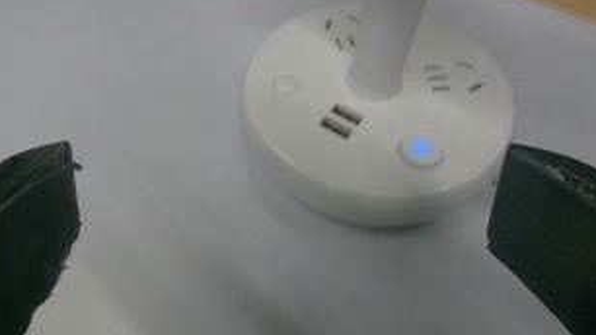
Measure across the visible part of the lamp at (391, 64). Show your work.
True size ≈ 11.4 cm
Opposite edges: (241, 104), (475, 42)
Size in pixels = √((475 − 241)² + (104 − 42)²) = 242 px
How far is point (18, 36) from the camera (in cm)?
26.9
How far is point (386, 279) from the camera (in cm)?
16.4
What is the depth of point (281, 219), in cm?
18.2
